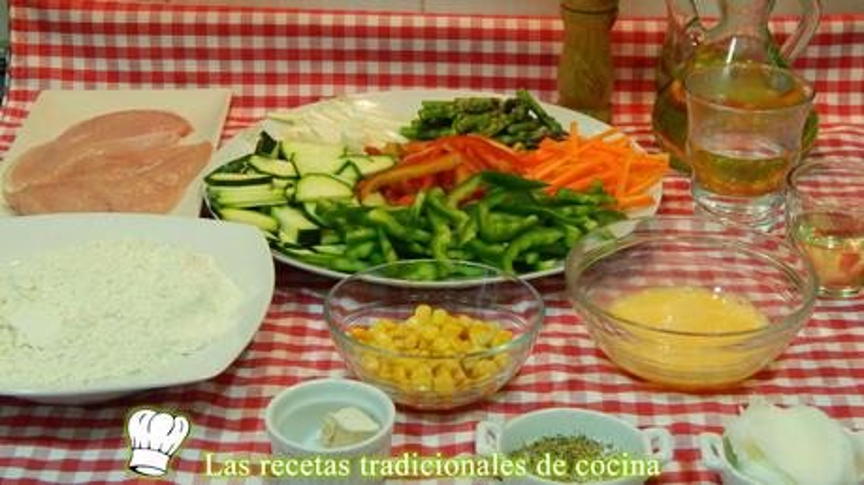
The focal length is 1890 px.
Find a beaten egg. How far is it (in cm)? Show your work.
Location: (686, 335)
Opposite edges: (610, 343), (765, 326)
Span in pixels = sqrt((765 - 610)**2 + (343 - 326)**2) = 156 px
Real span ~ 9.4 cm
Depth = focal length * real span / span in pixels = 1890 * 9.4 / 156 = 113.9 cm
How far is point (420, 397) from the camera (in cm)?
111.7
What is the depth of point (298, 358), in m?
1.190
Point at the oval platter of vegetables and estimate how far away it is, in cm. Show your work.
Location: (432, 181)
Opposite edges: (206, 185), (661, 177)
Span in pixels = sqrt((661 - 206)**2 + (185 - 177)**2) = 455 px
Real span ~ 31.8 cm
Depth = focal length * real span / span in pixels = 1890 * 31.8 / 455 = 132.1 cm
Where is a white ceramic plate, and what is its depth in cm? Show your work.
Location: (409, 113)
Opposite edges: (224, 147), (661, 185)
Span in pixels = sqrt((661 - 224)**2 + (185 - 147)**2) = 439 px
Real span ~ 34.5 cm
Depth = focal length * real span / span in pixels = 1890 * 34.5 / 439 = 148.5 cm
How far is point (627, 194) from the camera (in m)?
1.333
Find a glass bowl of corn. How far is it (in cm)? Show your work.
Location: (433, 329)
Opposite edges: (328, 324), (539, 331)
Span in pixels = sqrt((539 - 328)**2 + (331 - 324)**2) = 211 px
Real span ~ 12.9 cm
Depth = focal length * real span / span in pixels = 1890 * 12.9 / 211 = 115.5 cm
